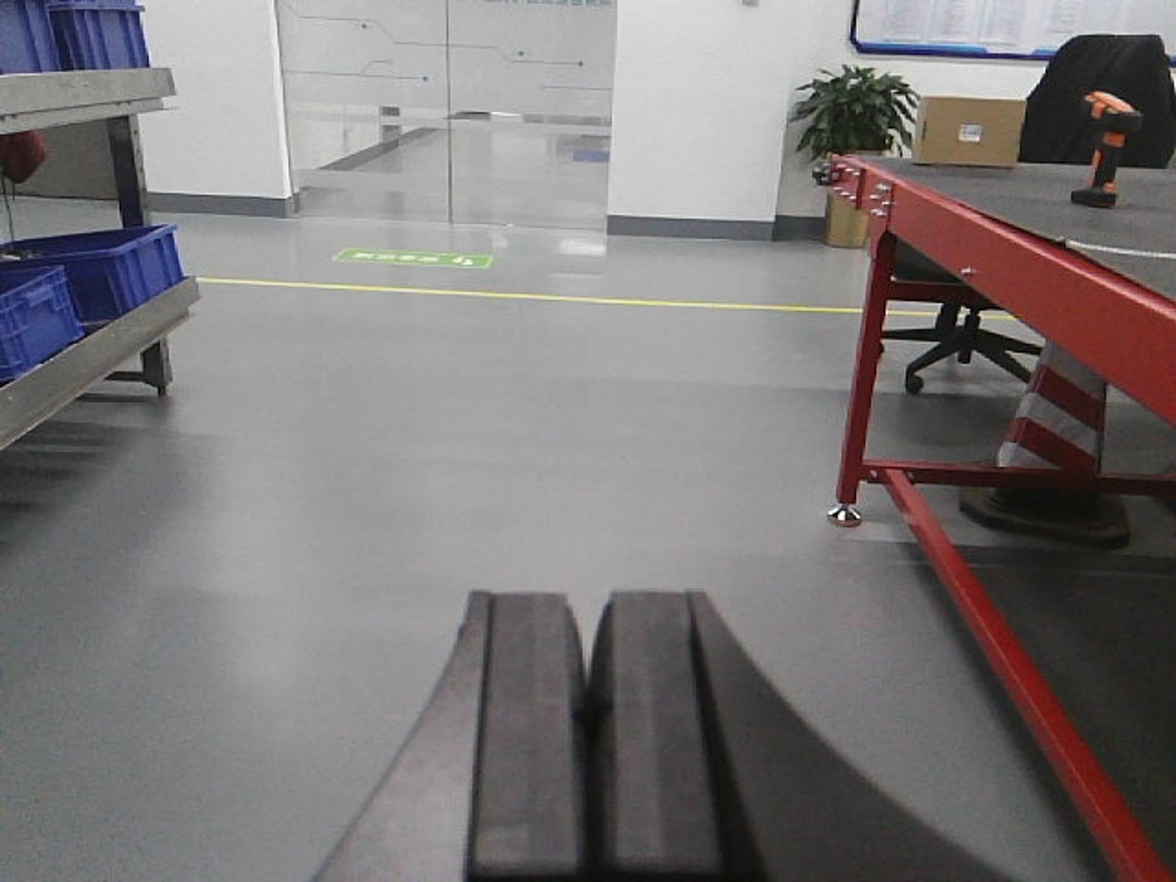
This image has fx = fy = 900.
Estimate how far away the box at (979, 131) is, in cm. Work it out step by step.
True size ≈ 23.4 cm
Edge pixels: (916, 128), (1019, 134)
Apparent size = √((1019 - 916)² + (134 - 128)²) = 103 px
Distance = focal length × true size / apparent size = 900 × 23.4 / 103 = 204.5 cm
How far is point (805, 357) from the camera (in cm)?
322.7
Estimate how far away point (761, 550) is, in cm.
198.2
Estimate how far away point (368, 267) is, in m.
4.220
